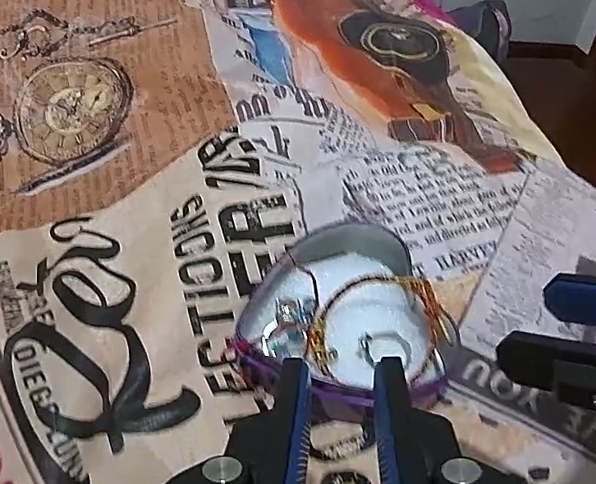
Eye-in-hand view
**What distance separates the spot at pixel (228, 56) from the camera? Use centimetres. Answer in JSON.**
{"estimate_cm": 50.1}

**how much farther is the spot at pixel (517, 179) compared to the spot at pixel (447, 267)
Use centimetres. Answer in JSON.**
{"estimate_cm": 6.0}

**Find the distance between the spot at pixel (244, 389) and the spot at pixel (81, 315). Use centimetres. Answer in JSON.**
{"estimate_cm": 10.9}

